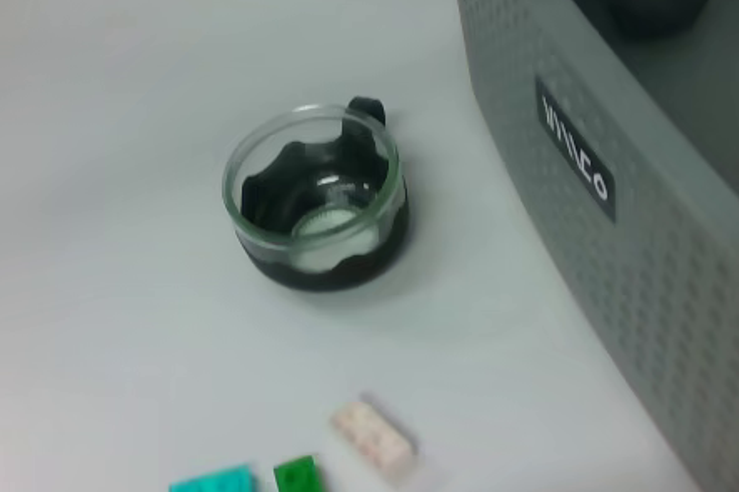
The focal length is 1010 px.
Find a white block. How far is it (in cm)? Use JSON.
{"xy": [372, 436], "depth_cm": 38.2}
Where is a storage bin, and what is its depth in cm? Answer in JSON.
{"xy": [619, 247], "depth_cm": 31.5}
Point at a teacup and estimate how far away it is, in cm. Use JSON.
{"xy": [316, 202], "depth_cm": 44.9}
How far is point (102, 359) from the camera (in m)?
0.437
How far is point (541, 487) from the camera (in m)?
0.361
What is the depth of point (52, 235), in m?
0.490
